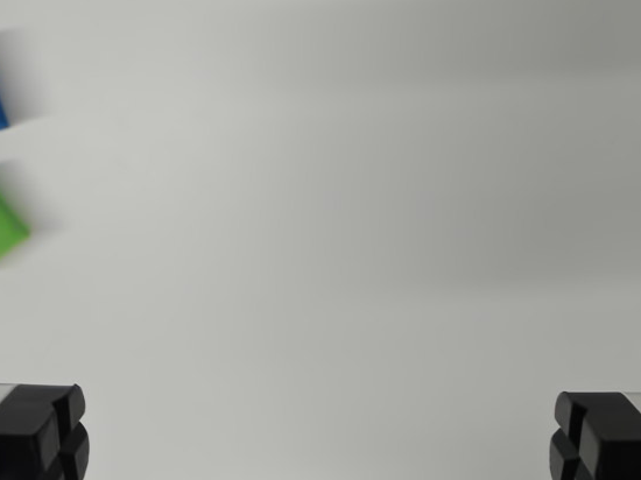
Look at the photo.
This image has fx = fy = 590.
* **depth of the plain pale table at (346, 200):** 39.8 centimeters
* **direct distance the plain pale table at (346, 200)–the spot at pixel (135, 458):** 26.1 centimeters
* **deeper of the spot at pixel (627, 50) and the spot at pixel (135, 458):** The spot at pixel (135, 458)
* **the spot at pixel (398, 32) camera depth:** 36.7 centimeters
* **the spot at pixel (434, 451) vs the spot at pixel (391, 32) closest:** The spot at pixel (391, 32)
* **measured depth of the spot at pixel (485, 212):** 39.9 centimeters
* **the spot at pixel (63, 239) depth estimate:** 41.0 centimeters
